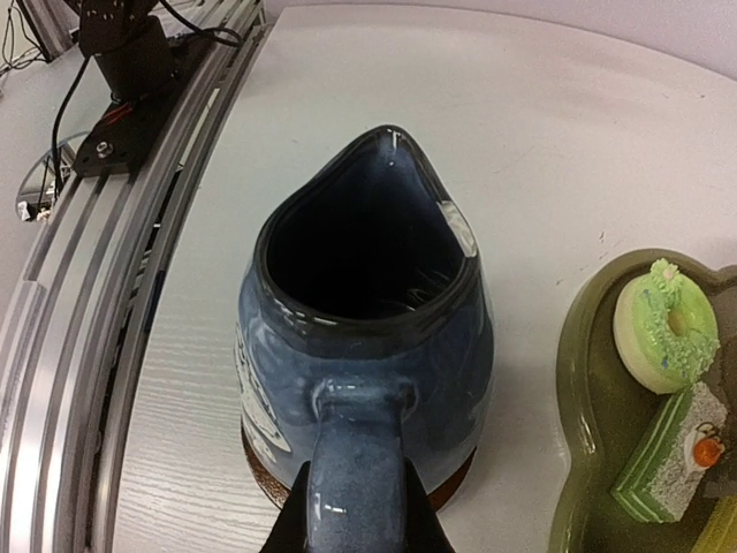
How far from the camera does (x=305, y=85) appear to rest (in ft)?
1.00

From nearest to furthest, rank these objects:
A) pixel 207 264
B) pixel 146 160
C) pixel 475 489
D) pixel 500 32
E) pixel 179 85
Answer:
pixel 475 489
pixel 207 264
pixel 146 160
pixel 179 85
pixel 500 32

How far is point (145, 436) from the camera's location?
0.18 metres

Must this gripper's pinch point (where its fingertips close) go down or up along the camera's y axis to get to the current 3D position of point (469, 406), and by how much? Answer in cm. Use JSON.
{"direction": "up", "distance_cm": 1.7}

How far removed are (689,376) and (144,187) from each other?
1.150 ft

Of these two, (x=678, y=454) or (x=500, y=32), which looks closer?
(x=678, y=454)

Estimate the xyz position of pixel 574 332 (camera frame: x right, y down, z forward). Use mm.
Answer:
(110, 28, 183)

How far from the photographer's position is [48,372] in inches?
7.14

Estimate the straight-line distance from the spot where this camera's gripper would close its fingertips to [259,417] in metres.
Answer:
0.03

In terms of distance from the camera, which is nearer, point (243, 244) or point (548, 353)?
point (548, 353)

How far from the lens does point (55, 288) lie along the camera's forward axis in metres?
0.21

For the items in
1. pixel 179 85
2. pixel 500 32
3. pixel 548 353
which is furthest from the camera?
pixel 500 32

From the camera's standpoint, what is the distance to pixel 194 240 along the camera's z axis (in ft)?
0.77

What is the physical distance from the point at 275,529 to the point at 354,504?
0.02m

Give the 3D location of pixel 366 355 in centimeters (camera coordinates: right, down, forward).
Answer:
(0.1, 1.4, 7.2)

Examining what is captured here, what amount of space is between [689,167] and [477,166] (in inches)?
8.28

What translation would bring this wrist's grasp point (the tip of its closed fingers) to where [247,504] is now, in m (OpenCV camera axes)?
(-0.053, 0.055, 0.068)

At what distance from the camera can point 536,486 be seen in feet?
0.52

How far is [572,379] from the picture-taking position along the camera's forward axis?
0.555ft

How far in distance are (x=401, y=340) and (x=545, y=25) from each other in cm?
47.1

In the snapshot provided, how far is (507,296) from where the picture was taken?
0.677 feet

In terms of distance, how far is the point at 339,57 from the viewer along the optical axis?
1.065ft

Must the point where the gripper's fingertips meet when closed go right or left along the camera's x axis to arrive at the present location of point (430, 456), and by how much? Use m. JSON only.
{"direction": "right", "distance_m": 0.019}

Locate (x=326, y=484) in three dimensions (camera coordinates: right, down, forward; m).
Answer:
(-0.006, 0.035, 0.060)

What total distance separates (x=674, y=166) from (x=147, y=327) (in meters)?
0.41

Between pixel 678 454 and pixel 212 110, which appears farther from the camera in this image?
pixel 212 110

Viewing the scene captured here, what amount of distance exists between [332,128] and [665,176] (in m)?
0.27
